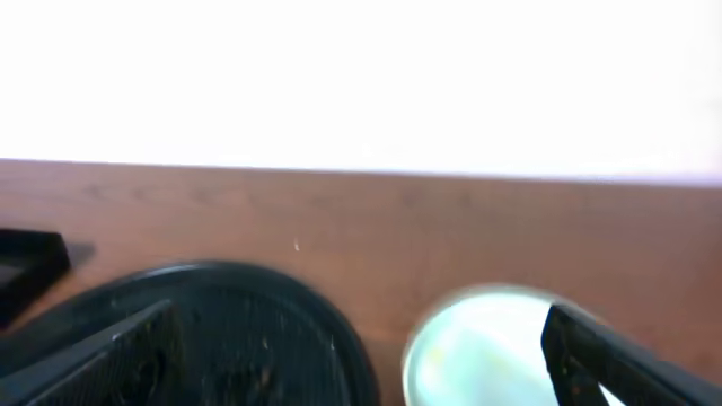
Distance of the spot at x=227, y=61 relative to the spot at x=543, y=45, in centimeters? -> 47.0
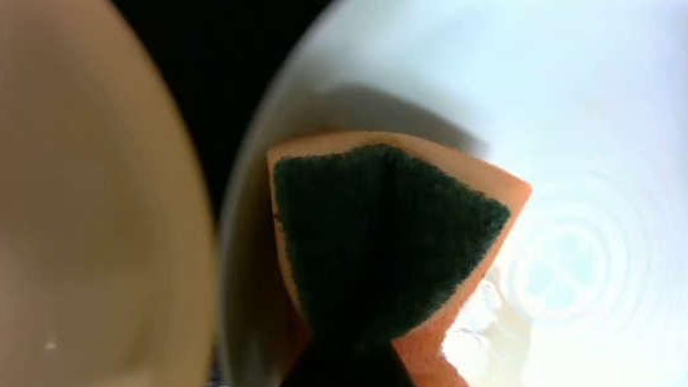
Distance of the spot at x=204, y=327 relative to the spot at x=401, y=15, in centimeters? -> 8.6
